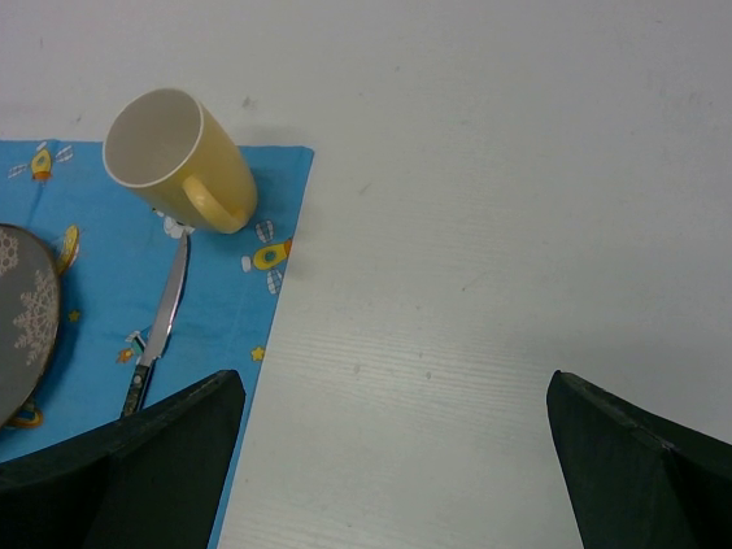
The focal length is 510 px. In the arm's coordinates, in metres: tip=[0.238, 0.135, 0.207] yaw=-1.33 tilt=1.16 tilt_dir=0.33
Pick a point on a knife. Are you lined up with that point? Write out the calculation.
Knife: pixel (169, 301)
Going straight down, the gripper lands at: (464, 428)
Gap right in the image ≈ -0.238 m
Gap up in the image ≈ 0.107 m
Image right, in the arm's axes = (cos(yaw), sin(yaw)) = (cos(-1.33), sin(-1.33)) = (0.238, -0.971)
Image up, in the arm's axes = (-sin(yaw), cos(yaw)) = (0.971, 0.238)
Move = gap right * image right + gap up * image up = -0.238 * (0.238, -0.971) + 0.107 * (0.971, 0.238) = (0.047, 0.257) m
New position = tip + move = (0.238, 0.135) + (0.047, 0.257) = (0.285, 0.392) m
Length of the move = sqrt(0.047^2 + 0.257^2) = 0.261 m
Lined up (within 0.02 m)? 0.261 >= 0.02, so no
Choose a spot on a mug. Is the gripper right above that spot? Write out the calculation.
Mug: pixel (166, 149)
Going straight down, the gripper lands at: (464, 428)
Gap right in the image ≈ -0.206 m
Gap up in the image ≈ 0.204 m
Image right, in the arm's axes = (cos(yaw), sin(yaw)) = (cos(-1.33), sin(-1.33)) = (0.238, -0.971)
Image up, in the arm's axes = (-sin(yaw), cos(yaw)) = (0.971, 0.238)
Move = gap right * image right + gap up * image up = -0.206 * (0.238, -0.971) + 0.204 * (0.971, 0.238) = (0.149, 0.249) m
New position = tip + move = (0.238, 0.135) + (0.149, 0.249) = (0.387, 0.384) m
Length of the move = sqrt(0.149^2 + 0.249^2) = 0.290 m
Lined up (within 0.02 m)? 0.290 >= 0.02, so no
